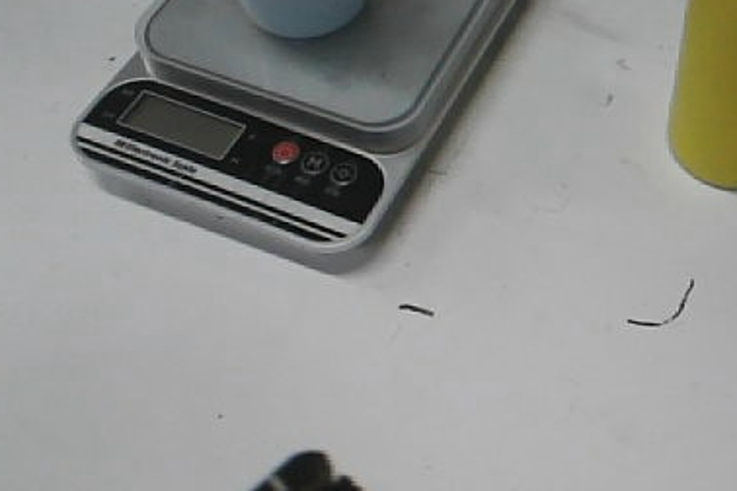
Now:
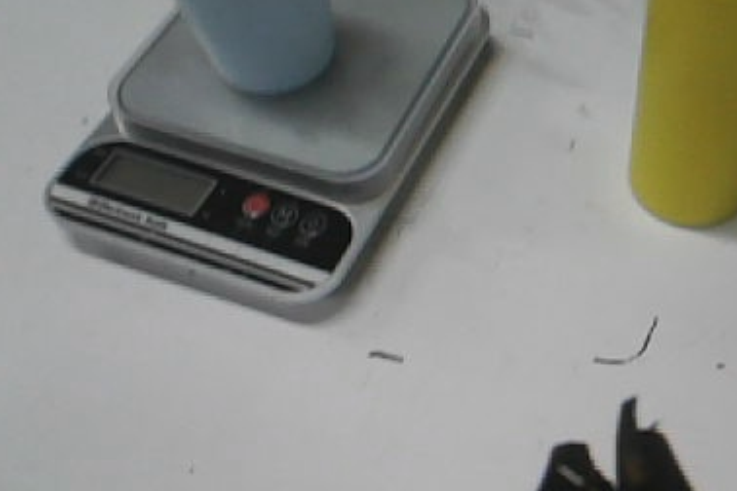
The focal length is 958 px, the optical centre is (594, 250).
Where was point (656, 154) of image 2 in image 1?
[698, 112]
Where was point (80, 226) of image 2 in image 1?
[107, 167]
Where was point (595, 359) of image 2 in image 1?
[629, 321]
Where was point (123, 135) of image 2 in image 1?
[151, 75]
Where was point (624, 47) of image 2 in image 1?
[666, 0]
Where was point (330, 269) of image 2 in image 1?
[360, 220]
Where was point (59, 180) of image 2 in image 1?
[85, 119]
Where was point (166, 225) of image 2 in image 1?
[195, 169]
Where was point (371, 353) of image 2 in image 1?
[401, 306]
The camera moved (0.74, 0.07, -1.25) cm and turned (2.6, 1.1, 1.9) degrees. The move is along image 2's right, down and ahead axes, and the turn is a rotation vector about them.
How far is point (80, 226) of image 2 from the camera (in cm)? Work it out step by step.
In image 1: (107, 167)
Lens distortion: small
With the camera's turn undone = (107, 167) rotated by (-2.6, -1.1, -1.9) degrees = (83, 227)
Shift in x = 83 - 80 = 3 px, too small to triangulate
Depth by eye ≈ 43.1 cm
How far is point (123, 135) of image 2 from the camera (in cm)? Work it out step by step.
In image 1: (151, 75)
Lens distortion: small
With the camera's turn undone = (151, 75) rotated by (-2.6, -1.1, -1.9) degrees = (127, 133)
Shift in x = 127 - 123 = 4 px, too small to triangulate
Depth by eye ≈ 46.0 cm
